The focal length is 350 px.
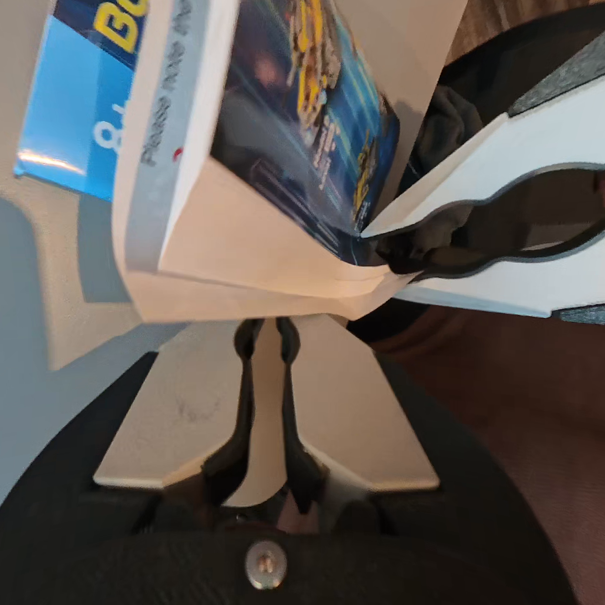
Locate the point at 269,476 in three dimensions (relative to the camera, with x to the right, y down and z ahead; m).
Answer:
(-0.018, 0.088, 0.168)

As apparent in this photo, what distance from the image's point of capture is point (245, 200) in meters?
0.07

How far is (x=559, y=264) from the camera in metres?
0.13

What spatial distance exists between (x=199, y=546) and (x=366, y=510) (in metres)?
0.03

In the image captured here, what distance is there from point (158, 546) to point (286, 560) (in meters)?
0.02

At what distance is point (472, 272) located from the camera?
0.14 m

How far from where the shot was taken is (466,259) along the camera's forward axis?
0.16m

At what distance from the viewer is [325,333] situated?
0.340 feet

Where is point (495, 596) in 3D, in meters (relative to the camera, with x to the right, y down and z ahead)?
(0.026, 0.041, 0.048)

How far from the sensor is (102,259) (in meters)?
0.11

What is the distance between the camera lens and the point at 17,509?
5.3 cm

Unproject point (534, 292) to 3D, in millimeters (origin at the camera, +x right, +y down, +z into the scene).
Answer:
(81, -2, 134)

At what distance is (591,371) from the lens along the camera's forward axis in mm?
218

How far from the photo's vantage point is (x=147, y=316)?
0.07 m
